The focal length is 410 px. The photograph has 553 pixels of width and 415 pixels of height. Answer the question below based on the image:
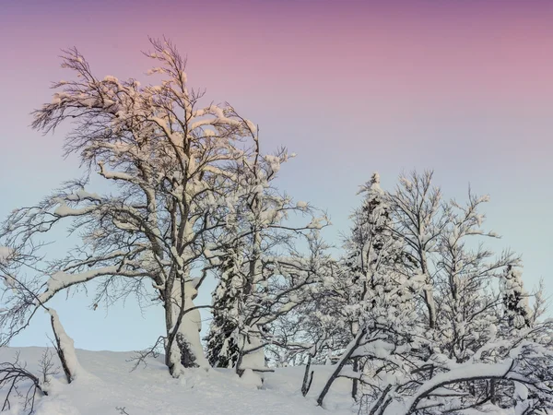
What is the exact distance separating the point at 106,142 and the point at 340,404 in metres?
10.5

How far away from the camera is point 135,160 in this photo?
13.3m

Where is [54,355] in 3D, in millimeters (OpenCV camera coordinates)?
(-6429, 4290, 11805)

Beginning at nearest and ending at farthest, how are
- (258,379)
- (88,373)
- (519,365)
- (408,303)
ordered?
1. (519,365)
2. (88,373)
3. (258,379)
4. (408,303)

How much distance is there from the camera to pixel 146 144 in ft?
44.1

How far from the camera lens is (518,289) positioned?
926 inches

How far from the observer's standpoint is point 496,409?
7.71 meters

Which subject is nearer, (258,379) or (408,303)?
(258,379)

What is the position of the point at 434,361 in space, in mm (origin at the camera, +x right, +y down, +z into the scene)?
(3234, 3159, 8328)

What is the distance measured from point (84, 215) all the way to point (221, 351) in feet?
29.3

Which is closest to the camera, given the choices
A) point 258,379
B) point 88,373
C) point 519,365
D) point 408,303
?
point 519,365

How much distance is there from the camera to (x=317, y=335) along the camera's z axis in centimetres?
1382

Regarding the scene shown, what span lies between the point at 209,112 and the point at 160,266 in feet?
16.7

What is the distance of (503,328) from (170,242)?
13721 millimetres

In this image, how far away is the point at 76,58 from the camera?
1223 centimetres

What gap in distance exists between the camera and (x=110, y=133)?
1341 cm

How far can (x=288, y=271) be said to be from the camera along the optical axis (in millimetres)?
13562

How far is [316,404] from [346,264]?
6.20 meters

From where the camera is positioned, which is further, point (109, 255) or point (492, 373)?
point (109, 255)

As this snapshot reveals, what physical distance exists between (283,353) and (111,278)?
621 cm

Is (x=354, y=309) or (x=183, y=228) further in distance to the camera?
(x=183, y=228)

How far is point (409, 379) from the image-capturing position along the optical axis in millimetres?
8469

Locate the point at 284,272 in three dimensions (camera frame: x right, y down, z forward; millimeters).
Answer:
(255, 2113, 13234)
